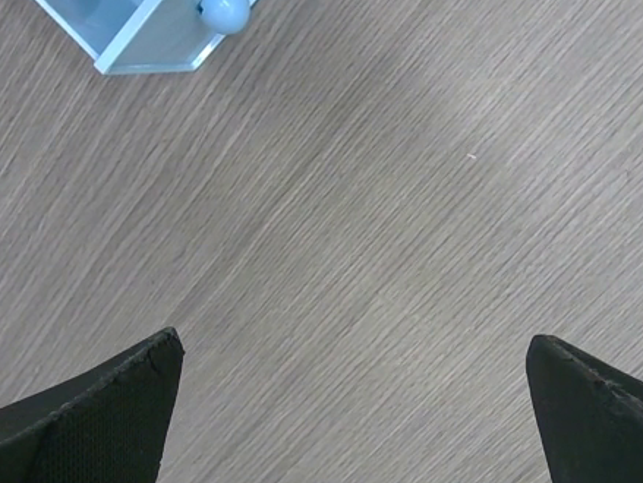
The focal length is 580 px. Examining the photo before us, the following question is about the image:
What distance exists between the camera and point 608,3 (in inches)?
9.22

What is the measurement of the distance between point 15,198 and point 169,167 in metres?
0.081

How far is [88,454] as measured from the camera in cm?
9.9

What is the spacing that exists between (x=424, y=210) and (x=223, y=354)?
0.127m

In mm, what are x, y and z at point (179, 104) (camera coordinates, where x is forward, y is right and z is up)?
(272, -64, 62)

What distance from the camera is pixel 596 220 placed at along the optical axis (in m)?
0.256

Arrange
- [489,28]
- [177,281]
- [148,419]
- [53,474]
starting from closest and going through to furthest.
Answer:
[53,474] < [148,419] < [489,28] < [177,281]

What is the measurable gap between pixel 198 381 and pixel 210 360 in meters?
0.014

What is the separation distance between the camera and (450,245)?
269 millimetres

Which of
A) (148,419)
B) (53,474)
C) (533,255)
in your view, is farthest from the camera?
(533,255)

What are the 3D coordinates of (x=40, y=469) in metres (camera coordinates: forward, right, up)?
(0.084, -0.040, -0.033)

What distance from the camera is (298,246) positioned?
280mm

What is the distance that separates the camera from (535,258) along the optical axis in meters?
0.265

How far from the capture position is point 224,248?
286 mm

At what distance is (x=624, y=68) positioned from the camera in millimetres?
239

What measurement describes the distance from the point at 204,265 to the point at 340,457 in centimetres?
12.6

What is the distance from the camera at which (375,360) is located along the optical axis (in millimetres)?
289

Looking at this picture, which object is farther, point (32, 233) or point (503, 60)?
point (32, 233)

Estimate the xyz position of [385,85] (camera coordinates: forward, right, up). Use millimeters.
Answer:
(256, 29, 69)

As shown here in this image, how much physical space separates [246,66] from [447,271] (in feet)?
0.431

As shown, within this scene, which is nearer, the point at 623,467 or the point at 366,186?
the point at 623,467

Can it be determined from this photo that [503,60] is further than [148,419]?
Yes

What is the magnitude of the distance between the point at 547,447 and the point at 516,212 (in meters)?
0.151
